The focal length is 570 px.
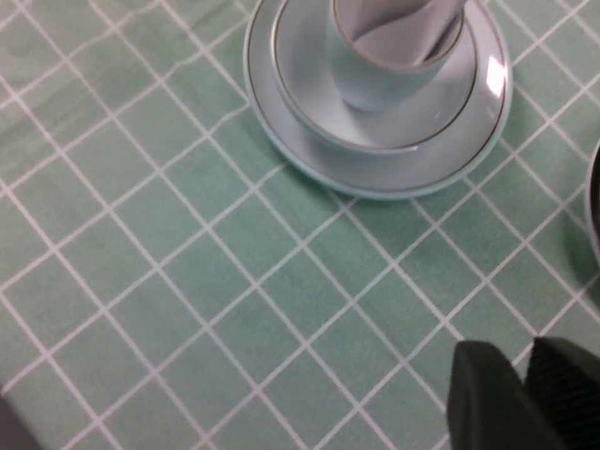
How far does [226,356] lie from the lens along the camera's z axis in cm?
34.2

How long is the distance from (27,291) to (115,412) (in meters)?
0.089

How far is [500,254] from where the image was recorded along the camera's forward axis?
14.90 inches

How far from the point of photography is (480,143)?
14.83 inches

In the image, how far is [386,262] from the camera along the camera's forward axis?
368 millimetres

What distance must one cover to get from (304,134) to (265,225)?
6.4 centimetres

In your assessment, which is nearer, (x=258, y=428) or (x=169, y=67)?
(x=258, y=428)

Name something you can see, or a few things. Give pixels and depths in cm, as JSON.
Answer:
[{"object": "spoon", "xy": [396, 37], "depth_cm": 33.9}]

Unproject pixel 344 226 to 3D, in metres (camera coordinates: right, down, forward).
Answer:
(0.029, 0.001, 0.371)

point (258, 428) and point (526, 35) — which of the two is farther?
point (526, 35)

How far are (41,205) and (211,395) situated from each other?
157 millimetres

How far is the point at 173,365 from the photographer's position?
0.337m

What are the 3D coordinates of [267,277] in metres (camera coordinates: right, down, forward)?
(-0.020, 0.033, 0.357)

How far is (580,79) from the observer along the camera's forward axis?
42.0 cm

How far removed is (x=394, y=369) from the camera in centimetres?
35.1

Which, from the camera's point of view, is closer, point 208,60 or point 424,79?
point 424,79

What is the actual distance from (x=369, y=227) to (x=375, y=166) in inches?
1.58

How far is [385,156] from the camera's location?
0.369 metres
